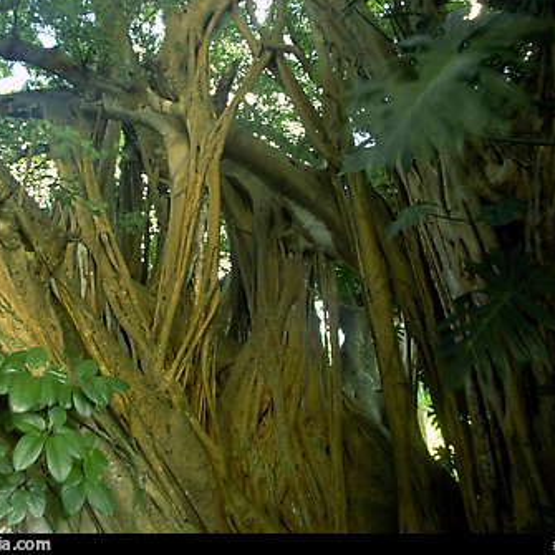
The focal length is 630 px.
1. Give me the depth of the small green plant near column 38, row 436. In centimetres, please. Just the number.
244.0
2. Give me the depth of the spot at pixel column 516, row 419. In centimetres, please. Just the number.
275.1
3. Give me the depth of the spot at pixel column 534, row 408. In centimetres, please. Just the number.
273.4
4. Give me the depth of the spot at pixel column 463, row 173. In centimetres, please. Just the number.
318.0
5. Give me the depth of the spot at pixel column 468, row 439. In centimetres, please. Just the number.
310.0
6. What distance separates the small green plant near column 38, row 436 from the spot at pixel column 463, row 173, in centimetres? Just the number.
235.8
